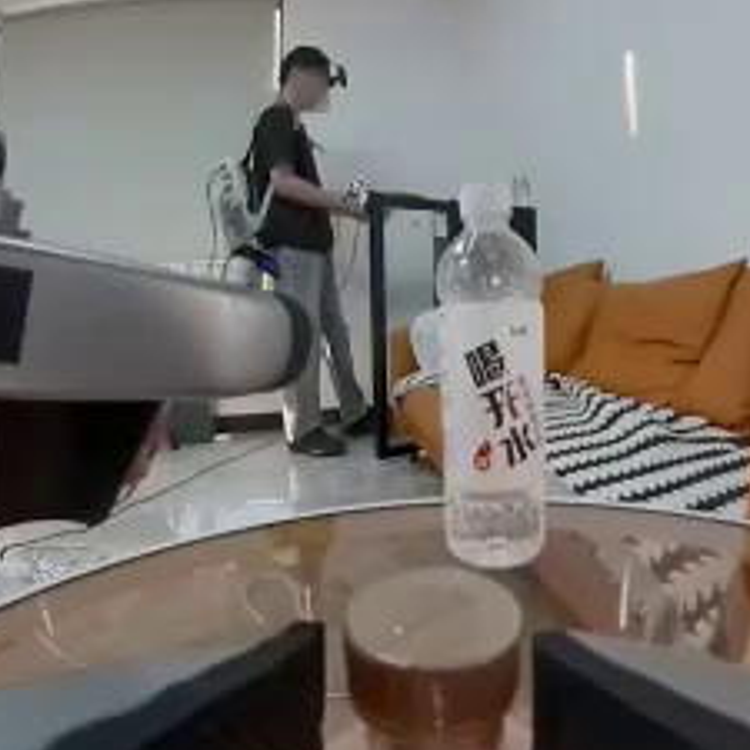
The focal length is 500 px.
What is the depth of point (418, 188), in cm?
280.4
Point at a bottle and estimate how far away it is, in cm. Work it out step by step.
Position in the image: (485, 275)
Endpoints: (485, 184), (498, 564)
Size in the image = √((498 - 485)² + (564 - 184)²) = 380 px
Physical size ≈ 23.6 cm
Depth = focal length · physical size / size in the image = 500 · 23.6 / 380 = 31.1 cm
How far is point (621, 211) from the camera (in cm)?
157.7
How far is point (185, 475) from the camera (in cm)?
204.8
